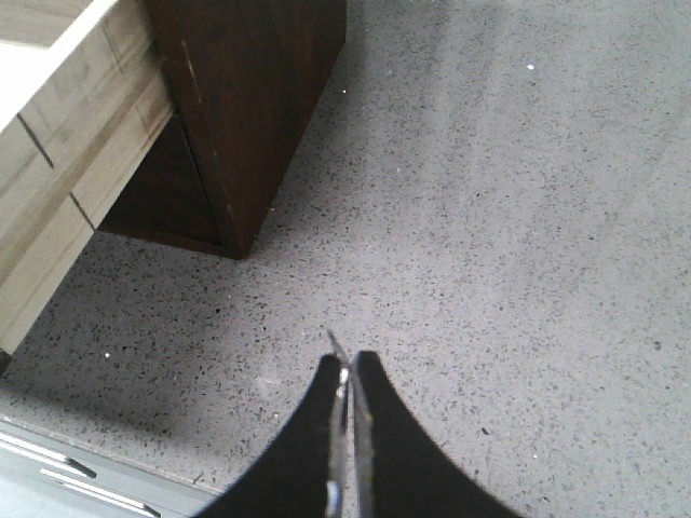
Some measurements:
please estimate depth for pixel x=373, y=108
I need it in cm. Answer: roughly 42.0 centimetres
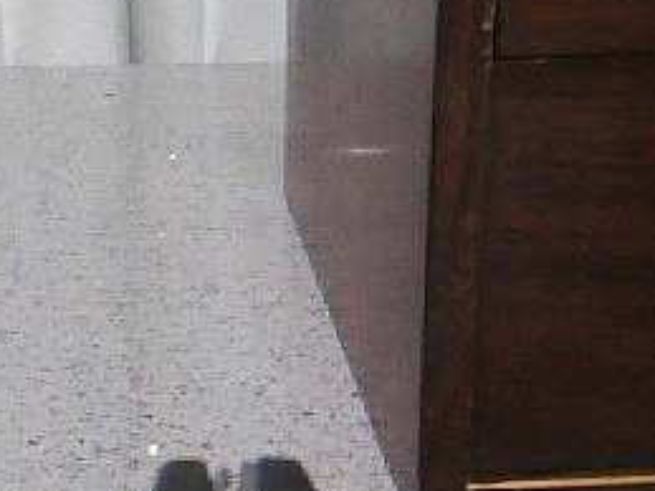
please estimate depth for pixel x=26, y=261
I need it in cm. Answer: roughly 46.0 centimetres
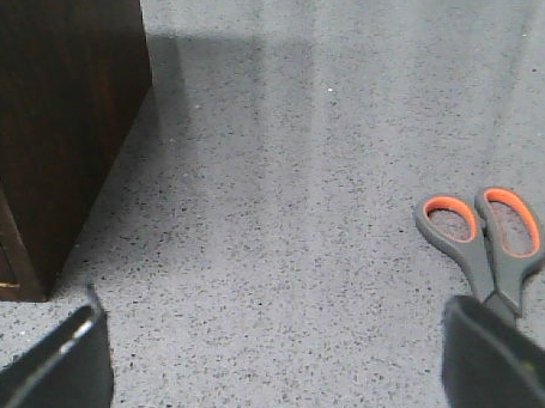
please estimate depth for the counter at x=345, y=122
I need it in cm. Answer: roughly 48.0 centimetres
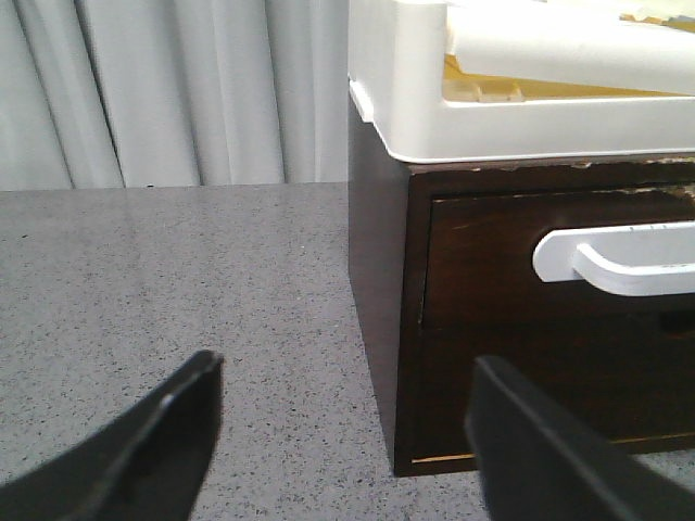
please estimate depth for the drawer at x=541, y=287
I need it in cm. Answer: roughly 28.9 centimetres
